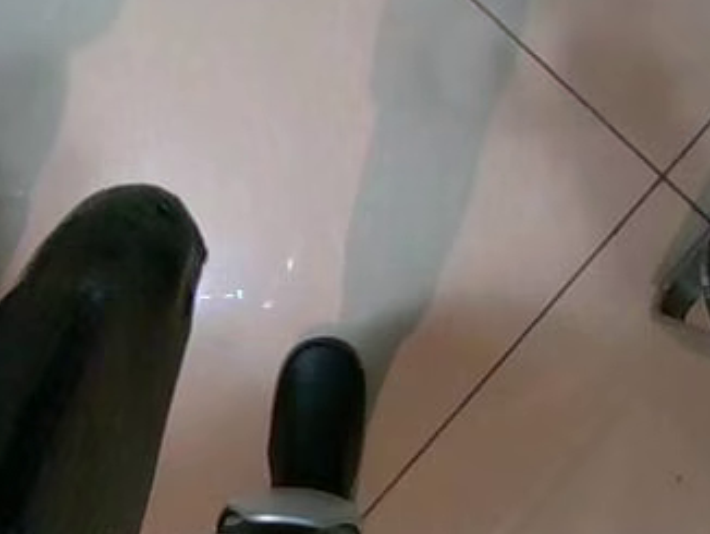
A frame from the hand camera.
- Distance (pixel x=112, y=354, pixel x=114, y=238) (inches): 0.6
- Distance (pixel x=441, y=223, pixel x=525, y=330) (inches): 4.3
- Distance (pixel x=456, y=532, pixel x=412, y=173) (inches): 11.4
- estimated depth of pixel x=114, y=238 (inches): 3.3
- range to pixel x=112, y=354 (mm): 74
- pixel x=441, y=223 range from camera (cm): 69.0
